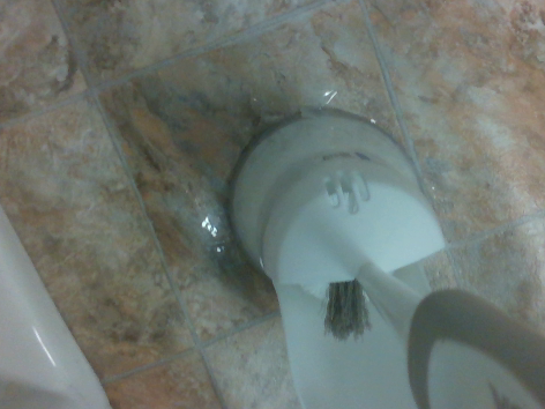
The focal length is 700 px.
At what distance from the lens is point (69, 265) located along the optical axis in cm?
38.2

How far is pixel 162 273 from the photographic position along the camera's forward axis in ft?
1.26

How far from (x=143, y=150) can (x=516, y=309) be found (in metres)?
0.23

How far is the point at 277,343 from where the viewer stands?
0.40 metres

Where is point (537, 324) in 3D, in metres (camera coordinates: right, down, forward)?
(0.150, 0.068, 0.398)

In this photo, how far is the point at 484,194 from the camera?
385 mm

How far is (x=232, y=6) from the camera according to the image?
360mm

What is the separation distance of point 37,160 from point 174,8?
0.11 metres

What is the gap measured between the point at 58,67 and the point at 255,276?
5.96 inches

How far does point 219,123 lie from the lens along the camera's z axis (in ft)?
1.22

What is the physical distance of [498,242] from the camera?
390mm

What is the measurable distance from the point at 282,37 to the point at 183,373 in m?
0.19

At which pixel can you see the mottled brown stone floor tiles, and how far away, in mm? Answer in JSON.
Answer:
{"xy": [497, 62], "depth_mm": 371}

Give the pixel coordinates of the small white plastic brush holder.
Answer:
(325, 214)

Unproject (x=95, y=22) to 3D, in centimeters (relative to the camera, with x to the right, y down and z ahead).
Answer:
(-9.0, -9.3, 35.8)

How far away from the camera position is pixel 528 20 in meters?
0.37
